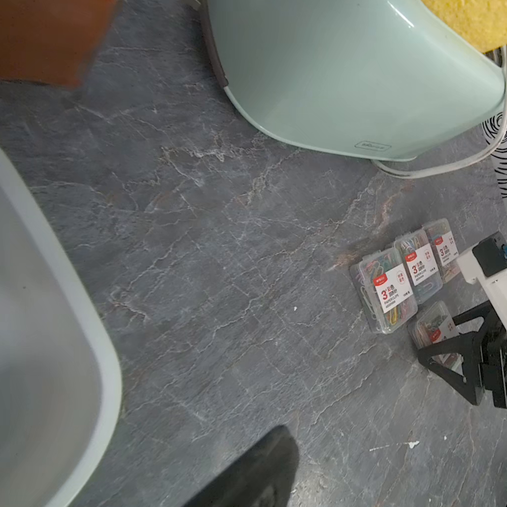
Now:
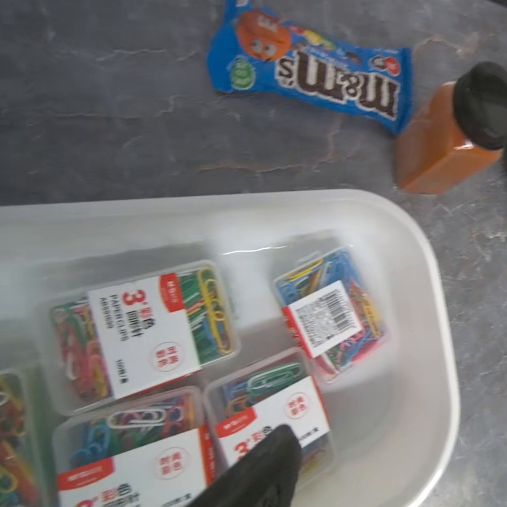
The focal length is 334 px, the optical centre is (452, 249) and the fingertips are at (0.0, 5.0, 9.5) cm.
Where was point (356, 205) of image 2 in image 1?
out of view
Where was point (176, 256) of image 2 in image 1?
out of view
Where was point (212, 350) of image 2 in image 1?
out of view
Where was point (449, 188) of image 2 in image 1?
[81, 76]
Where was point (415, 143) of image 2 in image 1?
out of view
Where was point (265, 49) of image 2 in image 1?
out of view
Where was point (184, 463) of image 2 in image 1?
out of view
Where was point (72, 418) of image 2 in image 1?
out of view
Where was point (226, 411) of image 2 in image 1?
out of view
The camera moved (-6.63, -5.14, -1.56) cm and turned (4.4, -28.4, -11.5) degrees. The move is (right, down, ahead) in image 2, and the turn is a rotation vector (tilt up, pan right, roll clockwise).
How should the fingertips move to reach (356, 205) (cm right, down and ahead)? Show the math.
In image 1: out of view, so can't triangulate
Depth ≈ 18.0 cm
Right of the camera ≈ -5.2 cm
Down from the camera ≈ -2.2 cm
Offset = (right, down, depth) - fingertips = (-5.2, -2.2, 18.0) - (0.0, 5.0, 9.5) = (-5.2, -7.2, 8.5) cm
Between the fingers? no
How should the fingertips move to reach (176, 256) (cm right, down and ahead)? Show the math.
In image 1: out of view, so can't triangulate
Depth ≈ 17.2 cm
Right of the camera = (x - centre x) · depth / focal length = (176 - 452) · 17.2 / 334 = -14.2 cm
Down from the camera = (y - centre y) · depth / focal length = (256 - 249) · 17.2 / 334 = 0.4 cm
Offset = (right, down, depth) - fingertips = (-14.2, 0.4, 17.2) - (0.0, 5.0, 9.5) = (-14.2, -4.6, 7.7) cm
Between the fingers? no
